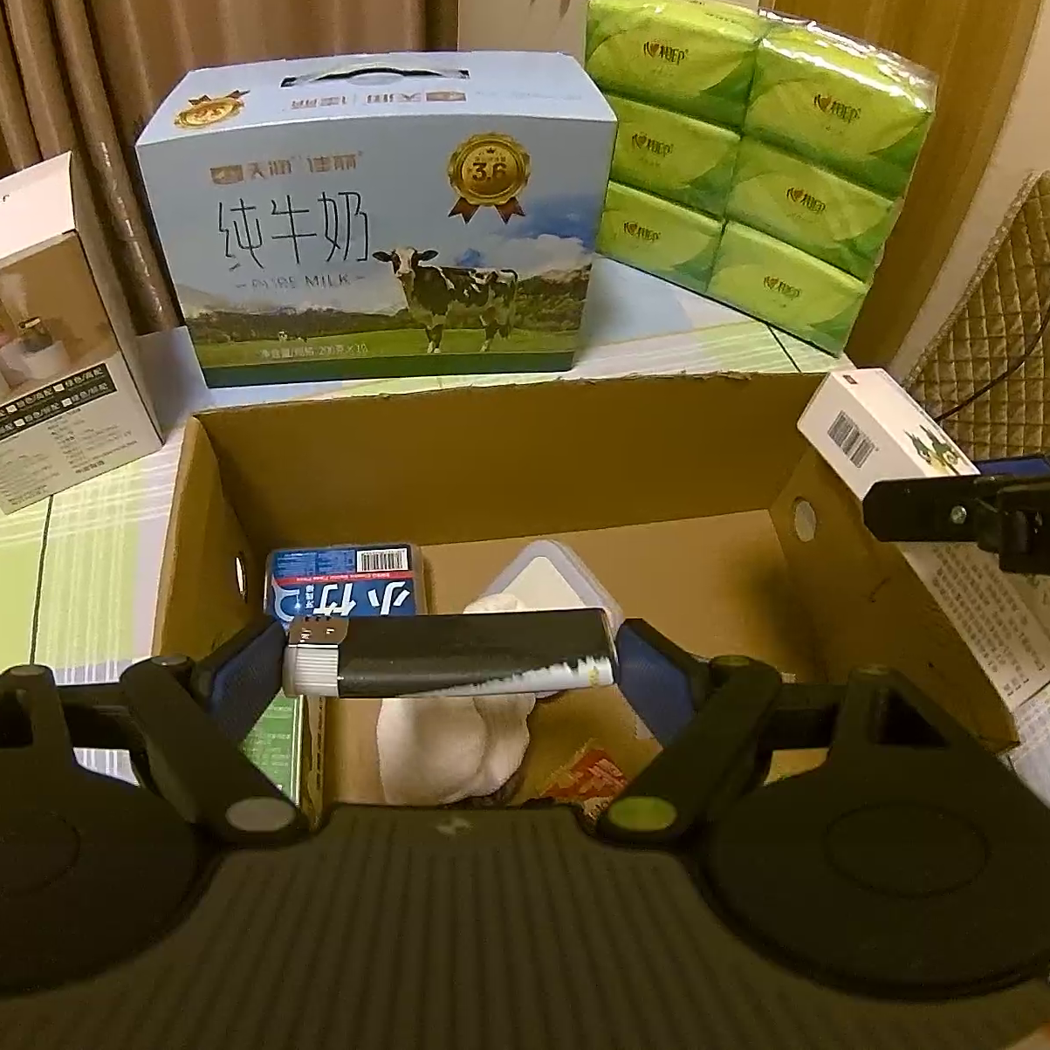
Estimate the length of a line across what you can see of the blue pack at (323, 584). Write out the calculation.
True size ~ 8.1 cm
Endpoints: (264, 588), (419, 579)
Size in the image = sqrt((419 - 264)**2 + (588 - 579)**2) = 155 px
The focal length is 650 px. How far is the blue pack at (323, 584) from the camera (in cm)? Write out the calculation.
Distance = focal length * true size / size in the image = 650 * 8.1 / 155 = 34.0 cm
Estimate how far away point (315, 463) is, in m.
0.304
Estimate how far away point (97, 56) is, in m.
0.859
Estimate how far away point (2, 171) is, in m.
0.923
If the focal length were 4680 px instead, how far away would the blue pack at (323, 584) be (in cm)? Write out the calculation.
Distance = focal length * true size / size in the image = 4680 * 8.1 / 155 = 244.6 cm
